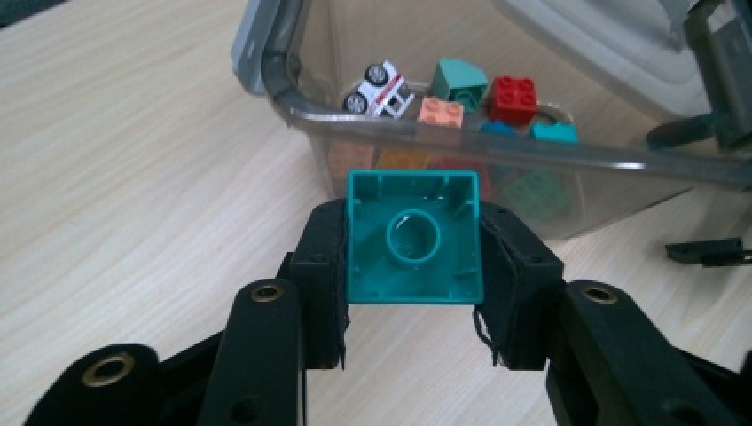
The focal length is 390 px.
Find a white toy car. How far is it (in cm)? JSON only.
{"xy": [376, 100], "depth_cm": 26.6}
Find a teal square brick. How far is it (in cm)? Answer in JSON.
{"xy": [408, 244], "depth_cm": 10.5}
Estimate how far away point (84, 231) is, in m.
0.261
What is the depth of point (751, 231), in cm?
29.5
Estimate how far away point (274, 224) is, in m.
0.272
